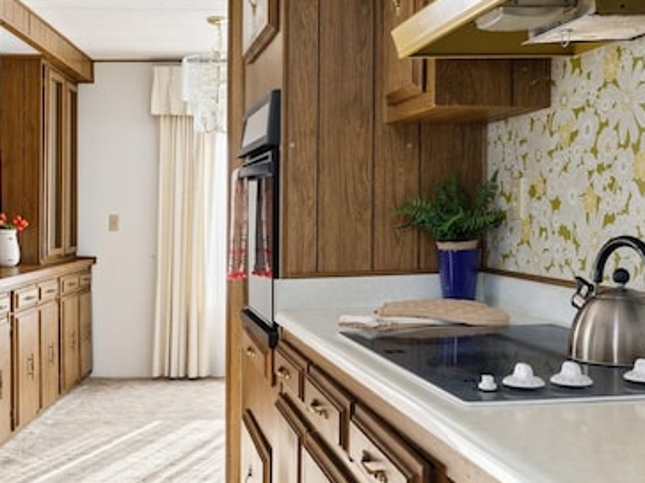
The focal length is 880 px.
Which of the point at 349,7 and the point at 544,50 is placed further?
the point at 349,7

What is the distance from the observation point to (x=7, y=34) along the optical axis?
4574mm

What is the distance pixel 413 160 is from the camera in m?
2.68

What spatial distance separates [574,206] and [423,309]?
1.50 ft

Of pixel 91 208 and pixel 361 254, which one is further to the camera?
pixel 91 208

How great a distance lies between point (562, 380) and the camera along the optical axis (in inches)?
54.1

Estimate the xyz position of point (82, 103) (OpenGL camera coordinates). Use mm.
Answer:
(-1764, 1014, -6335)

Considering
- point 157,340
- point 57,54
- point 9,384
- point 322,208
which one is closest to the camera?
point 322,208

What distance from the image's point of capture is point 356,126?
8.62 feet

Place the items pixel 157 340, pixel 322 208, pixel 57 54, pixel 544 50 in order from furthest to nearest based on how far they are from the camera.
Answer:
1. pixel 157 340
2. pixel 57 54
3. pixel 322 208
4. pixel 544 50

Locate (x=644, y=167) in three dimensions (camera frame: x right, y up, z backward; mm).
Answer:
(682, 158, -1937)

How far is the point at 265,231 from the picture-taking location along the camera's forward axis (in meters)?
2.68

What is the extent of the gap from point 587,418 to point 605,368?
0.39m

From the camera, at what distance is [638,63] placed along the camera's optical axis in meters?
1.95

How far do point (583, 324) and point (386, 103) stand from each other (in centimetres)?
117

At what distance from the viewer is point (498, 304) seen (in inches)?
103

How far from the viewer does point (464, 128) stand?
8.95ft

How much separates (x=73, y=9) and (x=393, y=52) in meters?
2.73

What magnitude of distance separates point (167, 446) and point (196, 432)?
1.09 feet

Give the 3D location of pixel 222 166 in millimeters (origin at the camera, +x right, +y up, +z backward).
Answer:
(-729, 553, -6393)

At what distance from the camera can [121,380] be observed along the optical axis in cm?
633

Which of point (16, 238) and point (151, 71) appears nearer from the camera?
point (16, 238)

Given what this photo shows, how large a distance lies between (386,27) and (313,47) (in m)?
0.22
